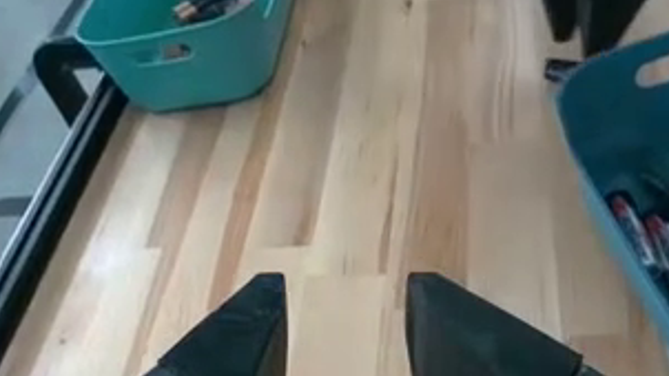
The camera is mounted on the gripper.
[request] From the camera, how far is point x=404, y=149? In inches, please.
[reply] Approximately 18.0 in.
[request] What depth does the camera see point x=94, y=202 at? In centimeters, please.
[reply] The depth is 49.9 cm.
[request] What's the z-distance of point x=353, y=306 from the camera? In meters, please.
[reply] 0.382 m from the camera.
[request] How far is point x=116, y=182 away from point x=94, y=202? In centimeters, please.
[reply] Around 2.2 cm.
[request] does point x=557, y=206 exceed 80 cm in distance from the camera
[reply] nope
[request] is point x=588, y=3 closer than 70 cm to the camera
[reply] yep
